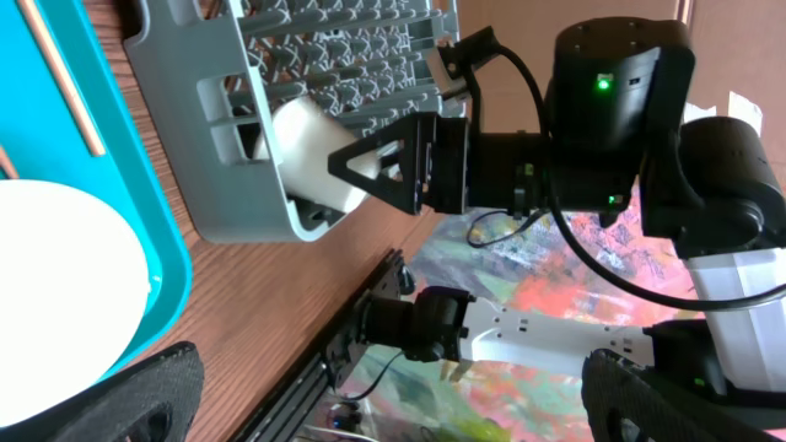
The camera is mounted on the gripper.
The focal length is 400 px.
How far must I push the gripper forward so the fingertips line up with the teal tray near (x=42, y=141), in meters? roughly 0.162m
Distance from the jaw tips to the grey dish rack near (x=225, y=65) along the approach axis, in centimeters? roughly 20.7cm
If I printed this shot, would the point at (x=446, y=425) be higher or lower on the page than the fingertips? lower
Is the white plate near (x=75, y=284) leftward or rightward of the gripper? left
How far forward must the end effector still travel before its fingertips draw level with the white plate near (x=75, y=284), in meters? roughly 0.124m
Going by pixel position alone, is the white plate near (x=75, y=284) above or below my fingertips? above
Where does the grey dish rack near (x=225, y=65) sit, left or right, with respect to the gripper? left
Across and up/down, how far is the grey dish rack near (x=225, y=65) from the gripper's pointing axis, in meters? left 0.110m, up 0.050m
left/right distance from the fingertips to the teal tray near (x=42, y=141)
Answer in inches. left 8.3in
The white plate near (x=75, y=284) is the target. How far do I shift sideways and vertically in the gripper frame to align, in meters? left 0.190m, down 0.064m
